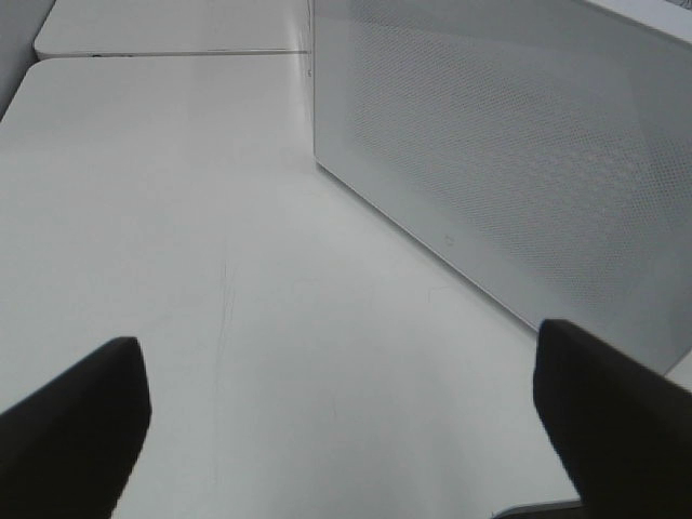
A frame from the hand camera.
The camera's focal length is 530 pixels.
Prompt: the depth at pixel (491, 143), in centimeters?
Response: 35.7 centimeters.

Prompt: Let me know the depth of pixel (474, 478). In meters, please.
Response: 0.356 meters.

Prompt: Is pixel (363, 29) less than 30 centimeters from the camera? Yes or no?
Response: No.

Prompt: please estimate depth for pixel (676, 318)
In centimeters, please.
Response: 31.3 centimeters.

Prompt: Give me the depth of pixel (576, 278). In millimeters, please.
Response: 358 millimeters.

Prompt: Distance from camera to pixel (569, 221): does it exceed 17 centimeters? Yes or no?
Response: Yes.

